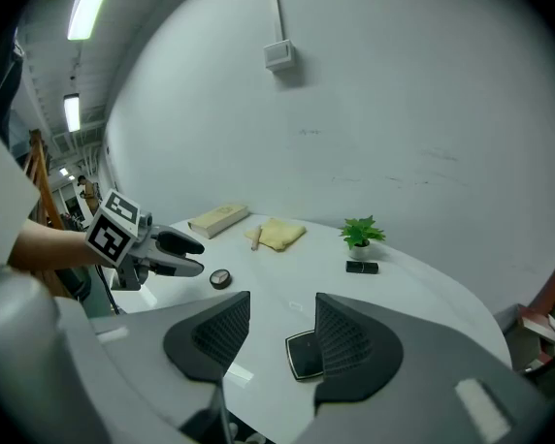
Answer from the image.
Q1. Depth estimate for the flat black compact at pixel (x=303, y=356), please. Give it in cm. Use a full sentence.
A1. Measured from the camera, the flat black compact at pixel (x=303, y=356) is 16.0 cm away.

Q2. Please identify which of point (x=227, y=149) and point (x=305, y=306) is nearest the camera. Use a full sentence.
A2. Comparing point (x=227, y=149) with point (x=305, y=306), the nearer to the camera is point (x=305, y=306).

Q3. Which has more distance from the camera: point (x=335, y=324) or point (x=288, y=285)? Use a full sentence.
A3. For point (x=288, y=285) versus point (x=335, y=324), the deeper object is point (x=288, y=285).

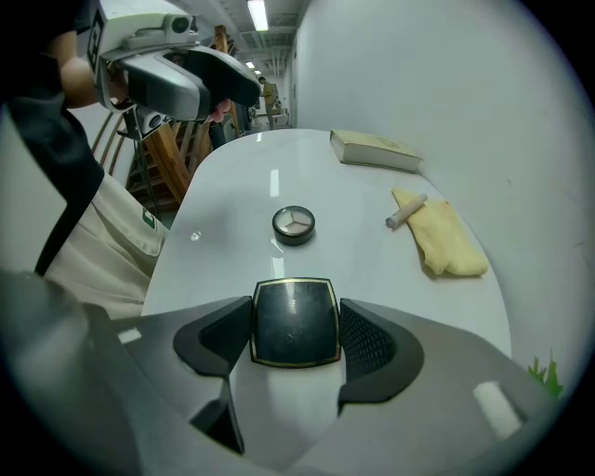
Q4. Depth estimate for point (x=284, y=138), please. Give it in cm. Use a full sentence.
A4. Measured from the camera, point (x=284, y=138) is 42.3 cm away.

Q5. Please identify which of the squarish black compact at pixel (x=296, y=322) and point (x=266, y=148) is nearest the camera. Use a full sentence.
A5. Comparing the squarish black compact at pixel (x=296, y=322) with point (x=266, y=148), the nearer to the camera is the squarish black compact at pixel (x=296, y=322).

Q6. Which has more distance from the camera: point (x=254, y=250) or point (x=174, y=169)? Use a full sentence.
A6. For point (x=174, y=169) versus point (x=254, y=250), the deeper object is point (x=174, y=169).

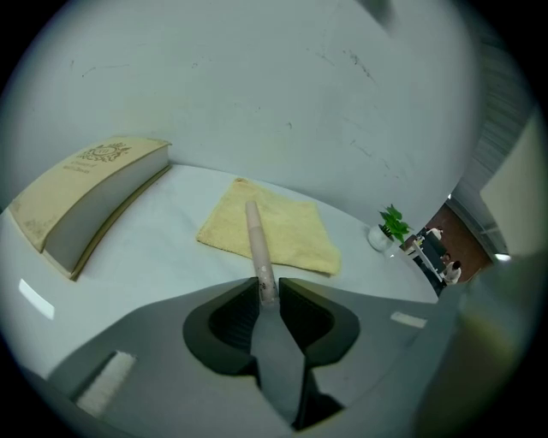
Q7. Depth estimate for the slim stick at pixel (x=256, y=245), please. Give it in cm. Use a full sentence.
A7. Measured from the camera, the slim stick at pixel (x=256, y=245) is 13.3 cm away.

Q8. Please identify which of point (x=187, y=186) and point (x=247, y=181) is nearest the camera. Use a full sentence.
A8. Comparing point (x=187, y=186) with point (x=247, y=181), the nearer to the camera is point (x=187, y=186).

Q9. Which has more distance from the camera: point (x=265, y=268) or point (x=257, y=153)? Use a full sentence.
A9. For point (x=257, y=153) versus point (x=265, y=268), the deeper object is point (x=257, y=153).

